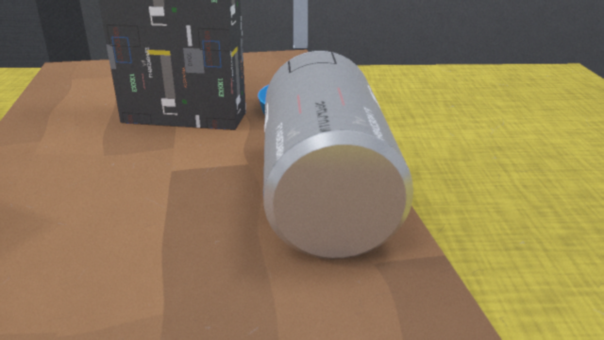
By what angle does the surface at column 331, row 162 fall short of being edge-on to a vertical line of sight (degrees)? 0°.
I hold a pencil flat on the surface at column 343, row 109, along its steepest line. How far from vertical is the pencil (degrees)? 83°.
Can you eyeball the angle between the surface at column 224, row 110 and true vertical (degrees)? 0°.
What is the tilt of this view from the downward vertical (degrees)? 61°.
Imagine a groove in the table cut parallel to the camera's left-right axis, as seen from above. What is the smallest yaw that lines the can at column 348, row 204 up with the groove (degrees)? 87°.
